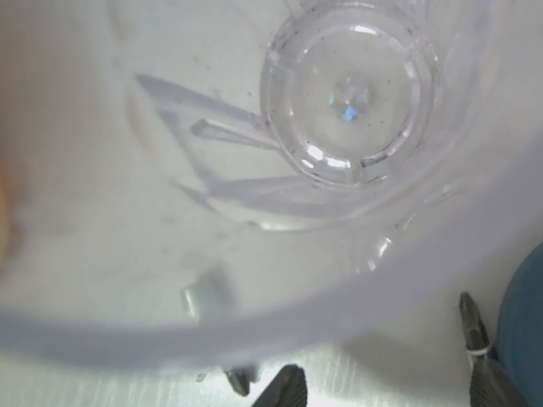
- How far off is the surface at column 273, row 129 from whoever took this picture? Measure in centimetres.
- Close to 12.0 centimetres.
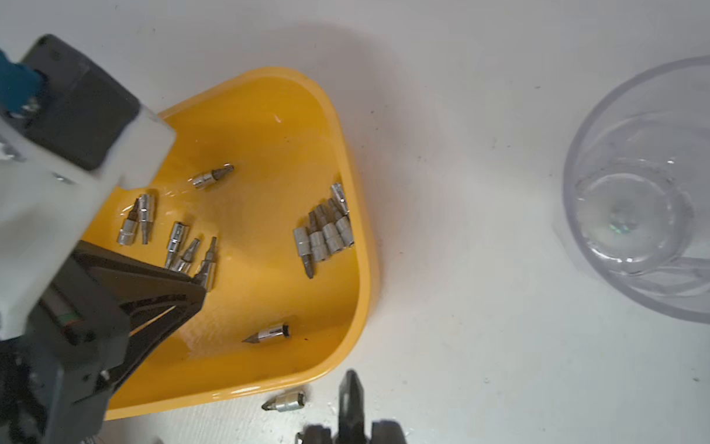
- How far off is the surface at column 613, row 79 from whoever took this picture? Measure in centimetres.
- Close to 23.6 centimetres.
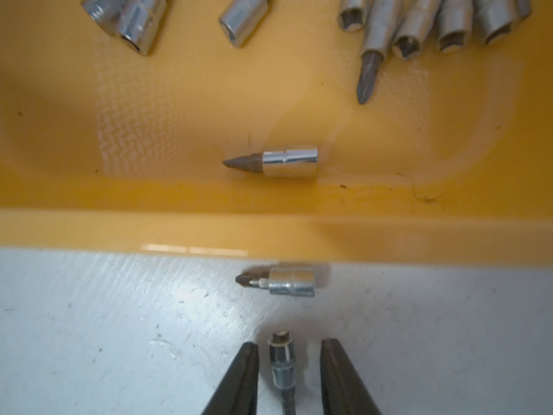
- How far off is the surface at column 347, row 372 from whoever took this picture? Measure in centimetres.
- Close to 7.1 centimetres.
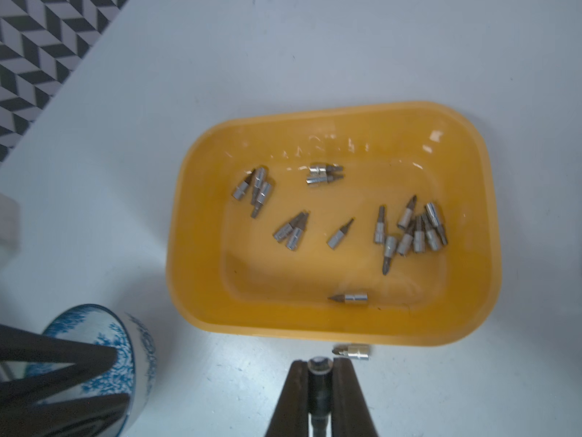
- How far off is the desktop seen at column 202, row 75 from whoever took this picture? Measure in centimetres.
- Close to 32.4 centimetres.
